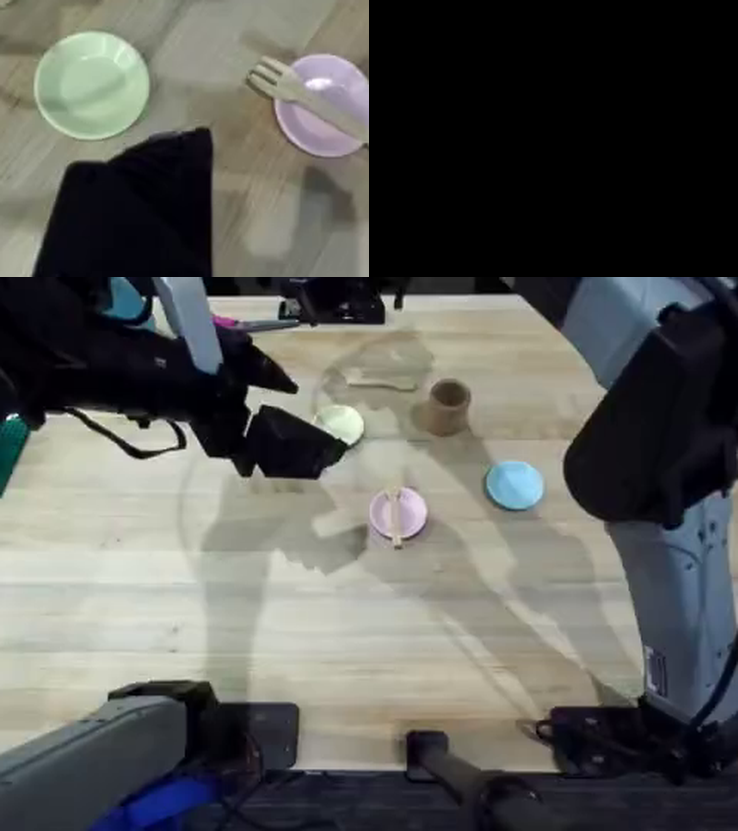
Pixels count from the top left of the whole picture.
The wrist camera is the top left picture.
Prompt: what's the real distance point (250,77) to the pink plate near (338,76)
Reply in plain English.
Response: The segment joining point (250,77) and the pink plate near (338,76) has a length of 0.069m.

Prompt: Camera distance of the pink plate near (338,76)? Reply in plain English.
Response: Seen from the camera, the pink plate near (338,76) lies at a depth of 0.398m.

Prompt: Where along the depth axis is point (250,77), counting from the camera? Reply in plain English.
Response: The camera is separated from point (250,77) by 0.393m.

Prompt: Is point (269,266) in excess of 0.8m from the lens?
Response: nope

Prompt: The wooden fork near (314,99) — depth? Reply in plain English.
Response: In this image, the depth of the wooden fork near (314,99) is roughly 0.383m.

Prompt: Need depth of point (44,25) from the camera. Reply in plain English.
Response: Point (44,25) lies at roughly 0.393m from the camera.

Prompt: need distance the wooden fork near (314,99) to the pale yellow-green plate near (91,86)
Reply in plain English.
Response: A straight line from the wooden fork near (314,99) to the pale yellow-green plate near (91,86) would be 0.162m long.

